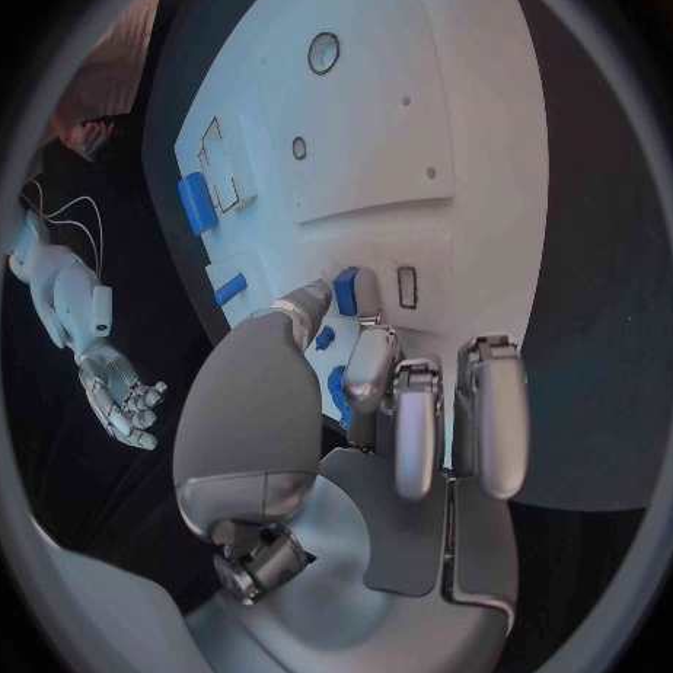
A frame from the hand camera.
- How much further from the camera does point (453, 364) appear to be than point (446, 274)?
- About 3 cm.
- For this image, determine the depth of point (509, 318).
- Estimated at 9 cm.
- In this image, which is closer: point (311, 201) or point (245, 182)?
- Point (311, 201), by the look of it.
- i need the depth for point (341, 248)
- Depth: 13 cm.
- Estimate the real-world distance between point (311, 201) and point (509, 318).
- Approximately 14 cm.
